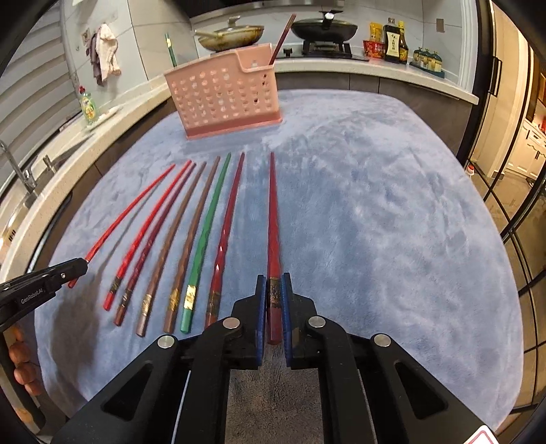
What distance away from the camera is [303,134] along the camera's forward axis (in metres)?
0.30

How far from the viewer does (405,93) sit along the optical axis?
58.6 cm

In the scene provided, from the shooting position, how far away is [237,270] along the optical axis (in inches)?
6.74

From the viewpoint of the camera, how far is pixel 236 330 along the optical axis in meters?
0.07

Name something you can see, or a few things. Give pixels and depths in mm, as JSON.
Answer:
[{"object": "blue cloth", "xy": [375, 205], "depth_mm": 193}, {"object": "dark red chopstick", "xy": [273, 222], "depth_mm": 192}, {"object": "holder", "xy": [225, 99], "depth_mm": 295}, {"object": "green chopstick", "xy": [208, 225], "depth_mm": 205}]

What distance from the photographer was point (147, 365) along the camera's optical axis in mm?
48

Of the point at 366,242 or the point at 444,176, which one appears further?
the point at 444,176

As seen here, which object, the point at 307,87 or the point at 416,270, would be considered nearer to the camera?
the point at 416,270

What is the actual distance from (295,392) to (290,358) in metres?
0.08

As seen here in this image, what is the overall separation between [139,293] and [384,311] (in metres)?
0.21

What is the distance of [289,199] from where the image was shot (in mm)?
213

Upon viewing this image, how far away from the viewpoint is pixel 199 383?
45 mm

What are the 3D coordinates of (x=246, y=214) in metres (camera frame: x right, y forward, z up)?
(-0.027, 0.209, 0.015)

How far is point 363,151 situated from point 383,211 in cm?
10.9

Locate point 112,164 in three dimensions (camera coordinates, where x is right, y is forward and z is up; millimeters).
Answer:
(-449, 441, 180)

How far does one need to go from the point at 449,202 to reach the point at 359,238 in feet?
0.45

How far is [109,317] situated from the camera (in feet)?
0.50

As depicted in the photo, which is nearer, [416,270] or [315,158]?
[416,270]
